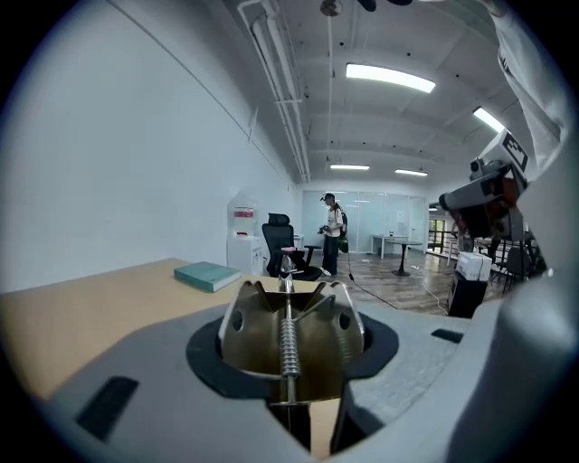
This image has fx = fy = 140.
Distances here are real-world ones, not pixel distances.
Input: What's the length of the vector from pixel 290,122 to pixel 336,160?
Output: about 3.35 m
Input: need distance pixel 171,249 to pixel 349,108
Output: about 4.11 m
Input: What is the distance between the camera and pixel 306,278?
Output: about 1.40 m
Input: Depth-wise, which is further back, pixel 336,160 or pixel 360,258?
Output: pixel 336,160
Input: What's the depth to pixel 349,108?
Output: about 2.49 m
